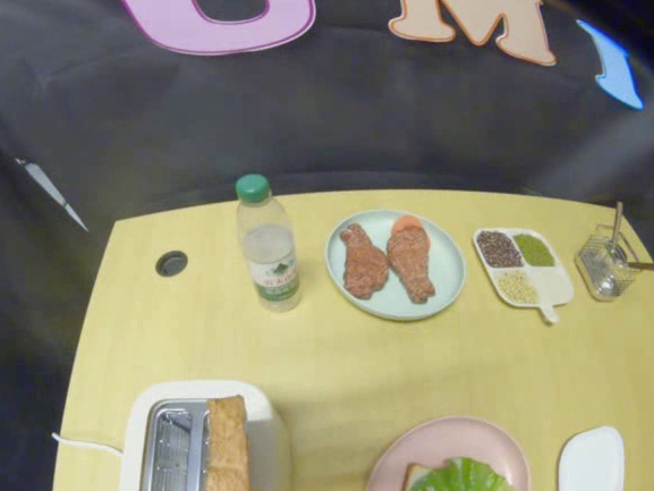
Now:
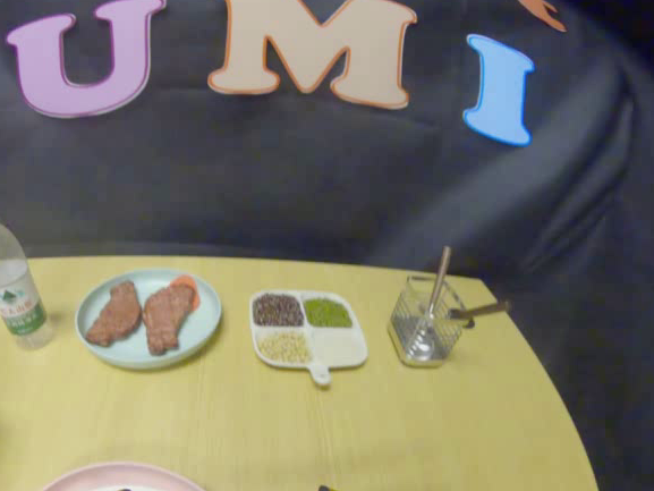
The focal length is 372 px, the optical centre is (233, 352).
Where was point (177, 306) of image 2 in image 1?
[418, 250]
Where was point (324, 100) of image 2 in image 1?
[490, 53]
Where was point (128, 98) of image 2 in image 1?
[296, 33]
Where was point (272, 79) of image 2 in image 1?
[449, 31]
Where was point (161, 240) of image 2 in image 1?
[347, 173]
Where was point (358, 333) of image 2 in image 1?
[561, 271]
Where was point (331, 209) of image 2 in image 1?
[505, 144]
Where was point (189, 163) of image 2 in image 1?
[374, 99]
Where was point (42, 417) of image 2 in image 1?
[337, 382]
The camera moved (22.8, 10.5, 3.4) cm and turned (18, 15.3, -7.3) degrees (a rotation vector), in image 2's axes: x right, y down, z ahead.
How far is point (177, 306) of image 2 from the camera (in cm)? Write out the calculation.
In image 1: (418, 250)
Lens distortion: too large to triangulate
Estimated depth ≈ 53.6 cm
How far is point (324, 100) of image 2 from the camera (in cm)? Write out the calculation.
In image 1: (490, 53)
Lens distortion: too large to triangulate
Estimated depth ≈ 49.4 cm
